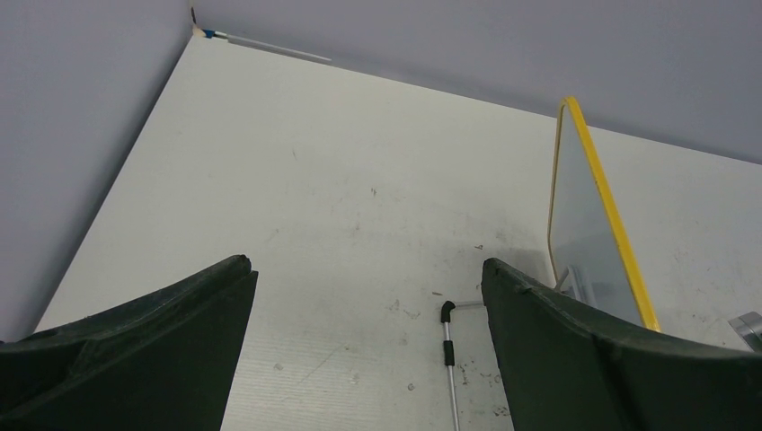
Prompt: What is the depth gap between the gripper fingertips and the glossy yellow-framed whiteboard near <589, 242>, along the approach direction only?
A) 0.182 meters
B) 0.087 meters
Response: B) 0.087 meters

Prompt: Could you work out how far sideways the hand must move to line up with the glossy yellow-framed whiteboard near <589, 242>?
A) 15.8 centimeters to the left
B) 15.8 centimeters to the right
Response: B) 15.8 centimeters to the right

